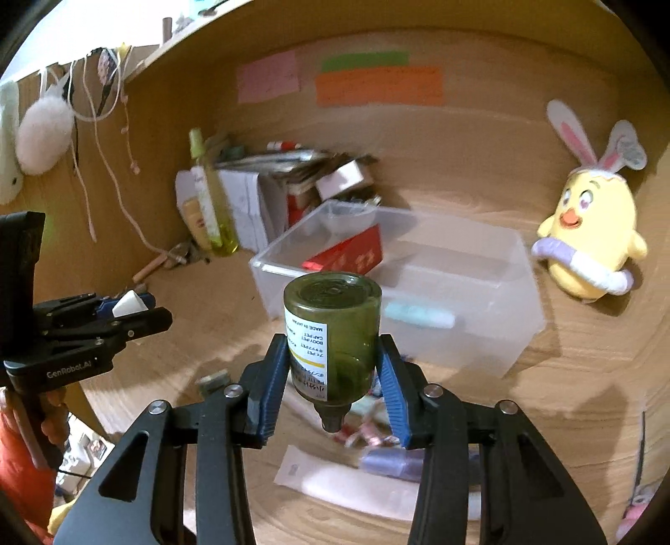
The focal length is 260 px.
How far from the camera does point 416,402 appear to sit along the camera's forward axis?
71 millimetres

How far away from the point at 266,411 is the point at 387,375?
0.159ft

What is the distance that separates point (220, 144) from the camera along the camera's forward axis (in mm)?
437

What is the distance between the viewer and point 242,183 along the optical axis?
13.19 inches

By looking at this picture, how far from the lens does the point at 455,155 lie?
0.332m

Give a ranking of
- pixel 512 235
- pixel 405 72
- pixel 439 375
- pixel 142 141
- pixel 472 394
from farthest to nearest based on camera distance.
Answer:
pixel 142 141, pixel 405 72, pixel 512 235, pixel 439 375, pixel 472 394

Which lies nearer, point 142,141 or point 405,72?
point 405,72

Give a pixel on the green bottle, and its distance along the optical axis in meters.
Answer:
(333, 336), 0.093 meters

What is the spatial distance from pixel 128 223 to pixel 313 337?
44.9cm

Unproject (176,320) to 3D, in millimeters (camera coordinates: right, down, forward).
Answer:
(-201, 55, 294)

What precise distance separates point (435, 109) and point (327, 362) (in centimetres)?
38.7

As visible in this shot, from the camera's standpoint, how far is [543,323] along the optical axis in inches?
5.42

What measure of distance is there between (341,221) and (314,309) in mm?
279

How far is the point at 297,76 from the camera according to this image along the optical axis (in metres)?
0.349

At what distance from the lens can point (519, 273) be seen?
21.8 centimetres

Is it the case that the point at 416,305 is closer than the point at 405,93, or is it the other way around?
the point at 416,305

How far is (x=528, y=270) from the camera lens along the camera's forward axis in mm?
185

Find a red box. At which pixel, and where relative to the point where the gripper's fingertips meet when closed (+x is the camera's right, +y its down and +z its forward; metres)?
(348,254), offset (0.019, -0.063, 0.153)

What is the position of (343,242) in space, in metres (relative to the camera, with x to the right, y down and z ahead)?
(0.015, -0.040, 0.285)
